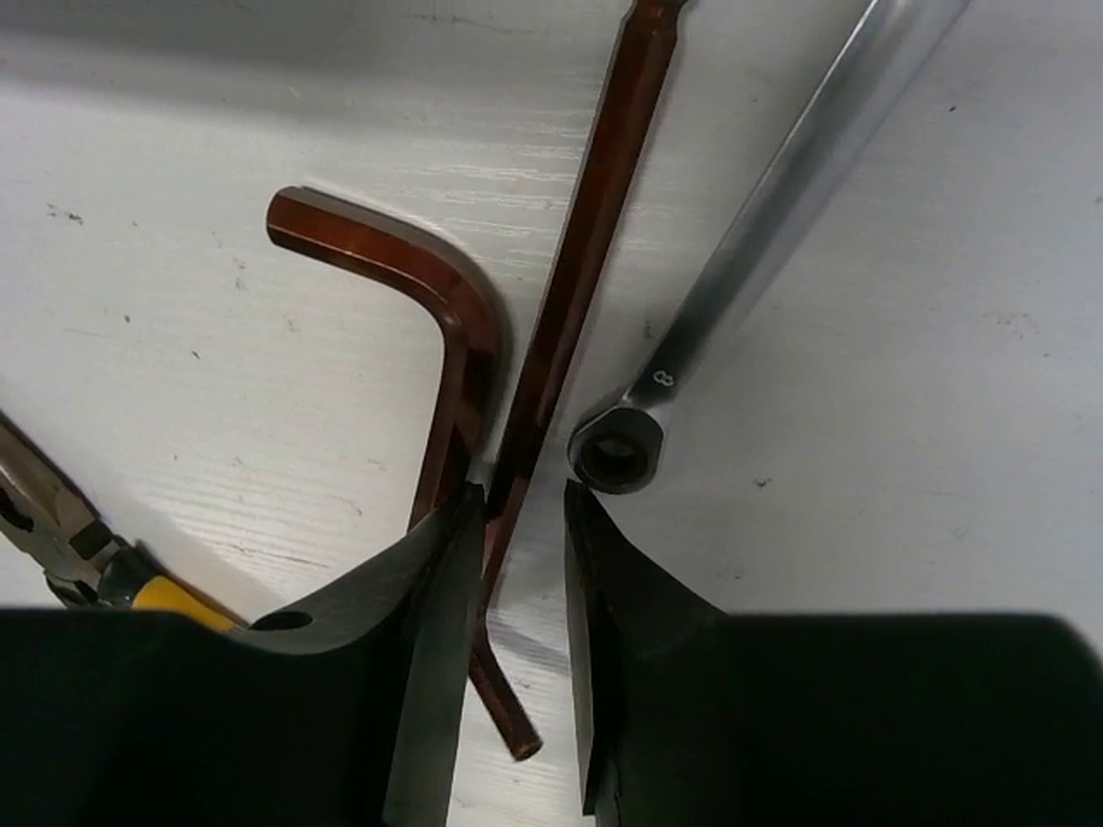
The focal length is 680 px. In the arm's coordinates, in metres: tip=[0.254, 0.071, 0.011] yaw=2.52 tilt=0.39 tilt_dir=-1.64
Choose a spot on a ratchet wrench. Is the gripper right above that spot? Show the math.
Ratchet wrench: pixel (614, 448)
Where the gripper would land: (526, 492)
Gap right in the image ≈ 0.019 m
Gap up in the image ≈ 0.016 m
Image right, in the arm's axes = (cos(yaw), sin(yaw)) = (cos(2.52), sin(2.52)) = (-0.813, 0.582)
Image up, in the arm's axes = (-sin(yaw), cos(yaw)) = (-0.582, -0.813)
Move = gap right · image right + gap up · image up = 0.019 · (-0.813, 0.582) + 0.016 · (-0.582, -0.813) = (-0.025, -0.002) m
Goal = tip + move = (0.254, 0.071) + (-0.025, -0.002) = (0.229, 0.069) m
Distance to move = √((-0.025)² + (-0.002)²) = 0.025 m
Lined up (within 0.02 m)? 0.025 ≥ 0.02, so no
